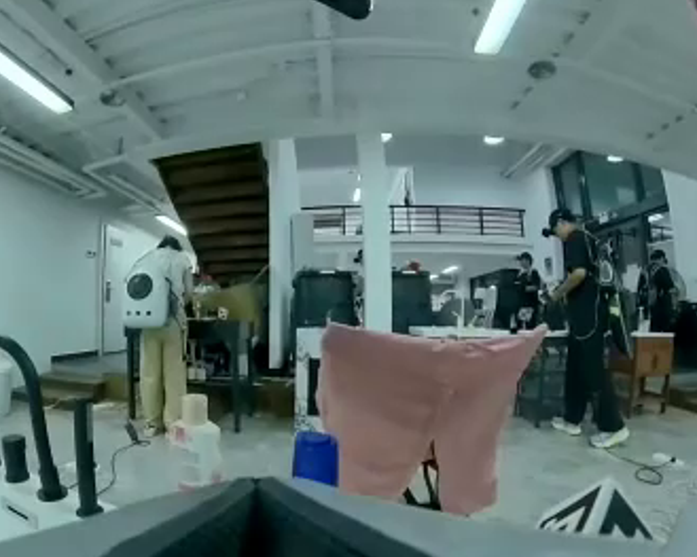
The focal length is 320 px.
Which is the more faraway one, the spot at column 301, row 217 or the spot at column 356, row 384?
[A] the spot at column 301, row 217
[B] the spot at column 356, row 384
[A]
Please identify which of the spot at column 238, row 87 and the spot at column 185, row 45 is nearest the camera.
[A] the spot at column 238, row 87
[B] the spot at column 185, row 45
[B]
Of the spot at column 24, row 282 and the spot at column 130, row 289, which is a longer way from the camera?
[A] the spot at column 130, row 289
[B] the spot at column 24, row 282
[B]
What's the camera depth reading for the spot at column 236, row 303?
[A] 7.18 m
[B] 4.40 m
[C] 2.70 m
[C]
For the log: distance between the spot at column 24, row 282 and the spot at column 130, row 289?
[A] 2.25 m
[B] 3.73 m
[A]
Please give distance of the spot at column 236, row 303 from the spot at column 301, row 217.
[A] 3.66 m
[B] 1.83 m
[B]
